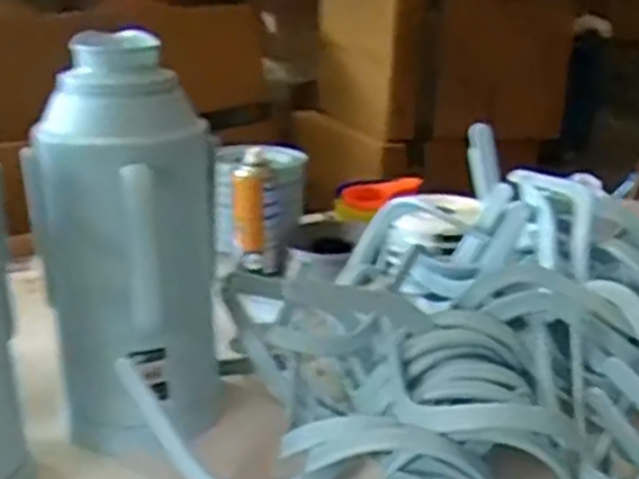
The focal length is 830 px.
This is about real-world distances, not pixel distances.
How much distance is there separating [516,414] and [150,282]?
32.3 cm

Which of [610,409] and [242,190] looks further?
[242,190]

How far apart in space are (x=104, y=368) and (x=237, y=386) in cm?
18.3

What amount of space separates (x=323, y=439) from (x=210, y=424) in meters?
0.196

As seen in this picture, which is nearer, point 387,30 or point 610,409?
point 610,409

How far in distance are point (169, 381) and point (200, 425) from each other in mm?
96

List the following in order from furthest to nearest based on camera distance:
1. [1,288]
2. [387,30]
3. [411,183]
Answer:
[387,30]
[411,183]
[1,288]

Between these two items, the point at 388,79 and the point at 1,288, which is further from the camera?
the point at 388,79

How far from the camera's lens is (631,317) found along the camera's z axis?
2.523 ft

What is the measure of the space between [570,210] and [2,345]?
0.597 m

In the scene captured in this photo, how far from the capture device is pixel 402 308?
75.0 cm

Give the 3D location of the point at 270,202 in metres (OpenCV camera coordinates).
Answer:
(-0.065, -0.049, 1.117)

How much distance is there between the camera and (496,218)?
0.934m

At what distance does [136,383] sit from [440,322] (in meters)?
0.273

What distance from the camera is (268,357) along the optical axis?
33.05 inches

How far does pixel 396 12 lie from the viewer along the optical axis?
2304 millimetres

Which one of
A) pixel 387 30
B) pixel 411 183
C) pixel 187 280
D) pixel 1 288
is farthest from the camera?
pixel 387 30

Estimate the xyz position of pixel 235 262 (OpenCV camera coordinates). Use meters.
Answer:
(-0.118, 0.033, 1.179)

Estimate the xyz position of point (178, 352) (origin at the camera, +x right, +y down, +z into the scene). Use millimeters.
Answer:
(-131, 105, 779)

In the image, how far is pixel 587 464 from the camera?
2.209ft

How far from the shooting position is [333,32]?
8.666 feet

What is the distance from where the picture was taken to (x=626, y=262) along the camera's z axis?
810 mm

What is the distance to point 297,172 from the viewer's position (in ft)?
4.276
